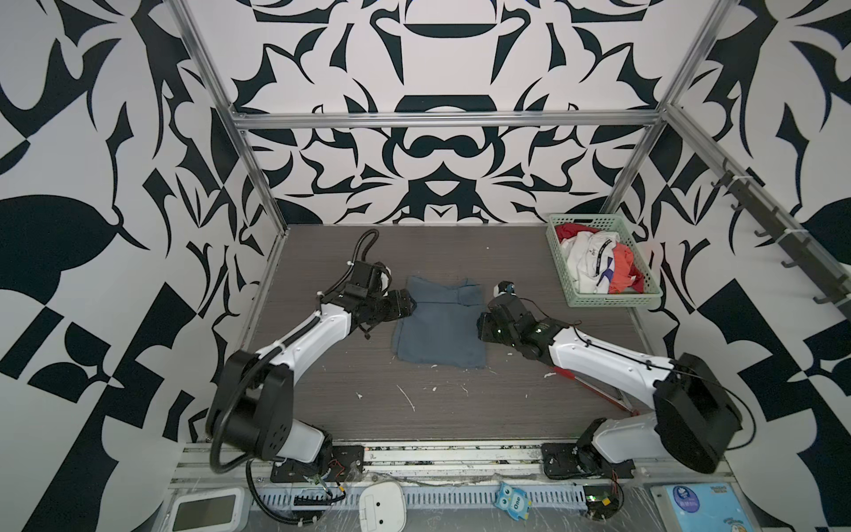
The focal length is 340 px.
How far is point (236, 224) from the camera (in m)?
1.01
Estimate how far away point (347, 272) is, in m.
0.71
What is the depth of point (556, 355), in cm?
59.2
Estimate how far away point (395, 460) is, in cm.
76.5
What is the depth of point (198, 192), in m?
0.84
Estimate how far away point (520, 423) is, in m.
0.81
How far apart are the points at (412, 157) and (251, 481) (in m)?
0.93
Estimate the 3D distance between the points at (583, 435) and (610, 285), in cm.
47.0
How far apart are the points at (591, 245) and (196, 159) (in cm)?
114.1
